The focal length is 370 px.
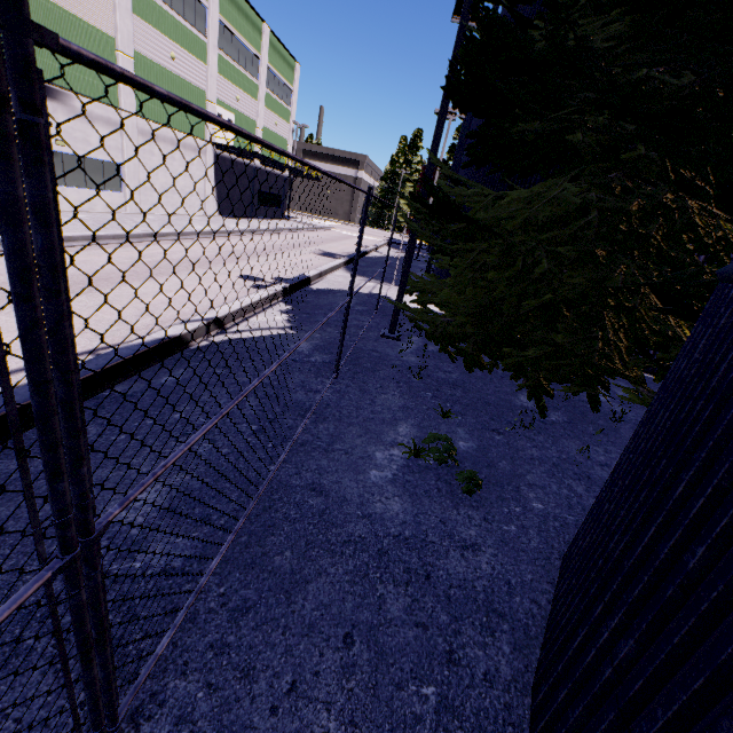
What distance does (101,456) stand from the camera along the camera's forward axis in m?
4.10

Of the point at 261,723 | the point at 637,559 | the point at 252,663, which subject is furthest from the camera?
the point at 252,663

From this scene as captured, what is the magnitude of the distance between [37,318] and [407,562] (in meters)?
3.31

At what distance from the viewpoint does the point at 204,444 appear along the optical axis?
14.1 ft

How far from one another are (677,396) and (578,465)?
11.7 feet

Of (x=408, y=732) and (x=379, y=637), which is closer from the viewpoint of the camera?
(x=408, y=732)

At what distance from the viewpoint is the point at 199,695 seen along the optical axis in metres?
2.22

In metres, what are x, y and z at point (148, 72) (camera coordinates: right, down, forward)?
(-12.13, -16.33, 20.38)

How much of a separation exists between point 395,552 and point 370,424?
7.15 feet

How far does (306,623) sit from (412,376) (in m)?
5.17

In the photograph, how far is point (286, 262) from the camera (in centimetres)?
1722

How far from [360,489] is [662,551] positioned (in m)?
2.87

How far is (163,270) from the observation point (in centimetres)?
1155

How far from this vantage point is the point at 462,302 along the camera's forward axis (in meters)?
7.19

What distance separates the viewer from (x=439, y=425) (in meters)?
5.79

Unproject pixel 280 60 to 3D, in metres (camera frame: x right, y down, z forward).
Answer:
(-8.07, -28.60, 34.22)

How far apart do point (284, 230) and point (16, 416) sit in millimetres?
32211

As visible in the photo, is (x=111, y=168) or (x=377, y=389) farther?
(x=111, y=168)

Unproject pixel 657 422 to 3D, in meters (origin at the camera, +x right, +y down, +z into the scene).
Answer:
(2.04, 0.39, 2.56)

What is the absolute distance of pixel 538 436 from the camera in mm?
6086

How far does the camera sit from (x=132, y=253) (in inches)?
506

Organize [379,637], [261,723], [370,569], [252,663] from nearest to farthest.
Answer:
[261,723], [252,663], [379,637], [370,569]

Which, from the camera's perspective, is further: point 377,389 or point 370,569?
point 377,389
